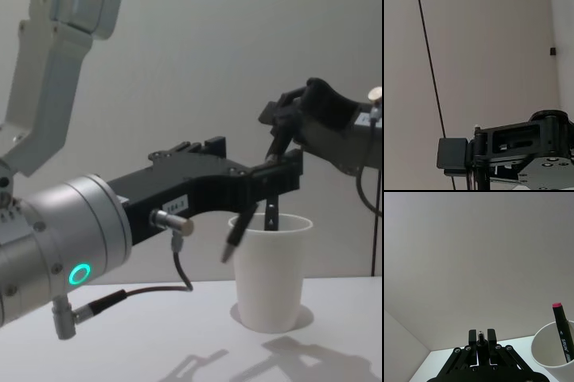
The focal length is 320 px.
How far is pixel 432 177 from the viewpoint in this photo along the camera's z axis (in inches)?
19.12

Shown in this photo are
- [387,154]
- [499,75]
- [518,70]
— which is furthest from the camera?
[518,70]

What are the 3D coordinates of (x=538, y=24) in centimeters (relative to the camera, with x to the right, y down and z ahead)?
(13.3, -15.9, 73.9)

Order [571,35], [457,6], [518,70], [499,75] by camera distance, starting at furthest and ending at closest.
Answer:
[571,35], [518,70], [499,75], [457,6]

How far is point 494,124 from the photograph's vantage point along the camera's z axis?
2.011 feet

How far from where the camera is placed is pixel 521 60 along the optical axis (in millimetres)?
687

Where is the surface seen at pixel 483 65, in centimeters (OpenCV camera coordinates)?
(0.8, -5.3, 59.0)

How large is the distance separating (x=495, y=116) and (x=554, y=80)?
0.838 ft

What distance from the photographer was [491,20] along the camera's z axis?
0.604 m

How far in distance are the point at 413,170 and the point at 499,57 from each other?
11.07 inches

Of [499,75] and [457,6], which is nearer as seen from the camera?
[457,6]

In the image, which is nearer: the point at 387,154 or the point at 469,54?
the point at 387,154

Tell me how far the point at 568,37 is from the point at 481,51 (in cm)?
27.5

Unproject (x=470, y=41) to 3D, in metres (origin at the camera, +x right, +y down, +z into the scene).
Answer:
(-0.015, -0.092, 0.562)

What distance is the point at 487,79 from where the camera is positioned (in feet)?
1.963

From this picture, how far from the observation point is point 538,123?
165 mm

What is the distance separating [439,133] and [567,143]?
35.5cm

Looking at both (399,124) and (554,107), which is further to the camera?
(554,107)

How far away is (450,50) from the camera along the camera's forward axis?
1.718ft

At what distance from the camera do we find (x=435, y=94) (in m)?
0.496

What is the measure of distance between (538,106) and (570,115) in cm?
11.5

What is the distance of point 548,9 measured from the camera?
77.9cm

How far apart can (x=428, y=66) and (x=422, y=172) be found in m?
0.160
